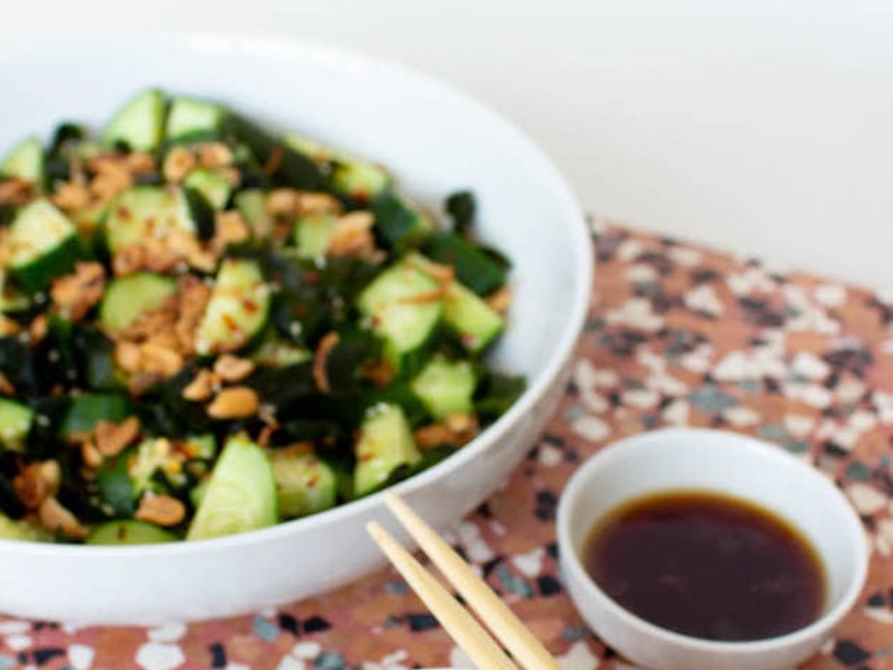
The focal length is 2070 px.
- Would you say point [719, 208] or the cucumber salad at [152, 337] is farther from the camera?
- point [719, 208]
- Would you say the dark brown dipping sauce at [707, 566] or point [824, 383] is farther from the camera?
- point [824, 383]
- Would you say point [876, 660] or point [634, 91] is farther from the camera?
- point [634, 91]
